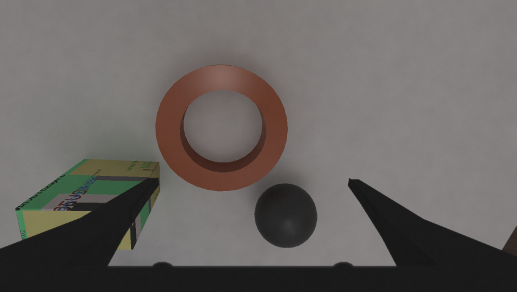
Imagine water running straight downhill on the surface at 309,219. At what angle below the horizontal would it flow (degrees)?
37
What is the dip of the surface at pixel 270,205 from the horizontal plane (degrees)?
64
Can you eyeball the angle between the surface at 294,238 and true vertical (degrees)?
80
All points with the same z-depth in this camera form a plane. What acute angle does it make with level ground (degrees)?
20
